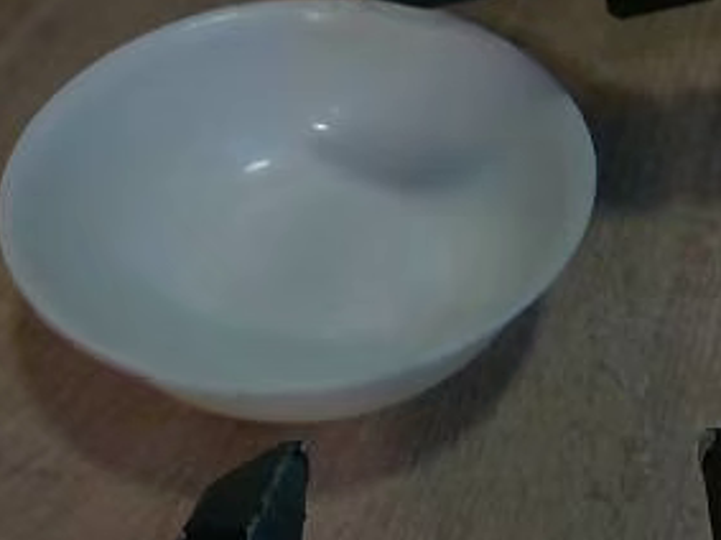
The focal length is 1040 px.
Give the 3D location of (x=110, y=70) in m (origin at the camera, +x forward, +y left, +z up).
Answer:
(0.324, 0.075, 0.060)

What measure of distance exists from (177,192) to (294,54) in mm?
59

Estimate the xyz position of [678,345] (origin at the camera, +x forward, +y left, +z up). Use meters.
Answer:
(0.281, -0.087, -0.020)

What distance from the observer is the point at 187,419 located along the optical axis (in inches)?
10.81

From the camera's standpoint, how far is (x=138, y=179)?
1.011 ft

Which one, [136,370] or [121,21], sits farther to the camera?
[121,21]

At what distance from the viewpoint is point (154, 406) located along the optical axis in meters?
0.278

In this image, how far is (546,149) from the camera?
29.4cm

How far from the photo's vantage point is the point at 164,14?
41.0 centimetres

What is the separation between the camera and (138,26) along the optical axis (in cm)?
40.5

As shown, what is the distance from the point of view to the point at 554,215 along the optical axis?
0.277 m

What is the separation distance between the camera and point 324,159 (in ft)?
1.059

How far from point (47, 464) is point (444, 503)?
0.100 metres

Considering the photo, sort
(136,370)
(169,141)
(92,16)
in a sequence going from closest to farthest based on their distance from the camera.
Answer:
(136,370) → (169,141) → (92,16)

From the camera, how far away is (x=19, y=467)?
264 mm

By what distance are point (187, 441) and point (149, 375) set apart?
0.032m

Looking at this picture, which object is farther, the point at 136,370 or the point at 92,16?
the point at 92,16

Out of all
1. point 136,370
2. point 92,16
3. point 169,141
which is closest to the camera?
point 136,370

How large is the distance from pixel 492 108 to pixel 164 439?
0.442 feet

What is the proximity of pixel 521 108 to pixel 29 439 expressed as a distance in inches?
6.46

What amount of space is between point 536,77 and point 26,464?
0.584ft

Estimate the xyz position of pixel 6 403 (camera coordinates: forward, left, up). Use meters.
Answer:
(0.279, 0.094, -0.036)
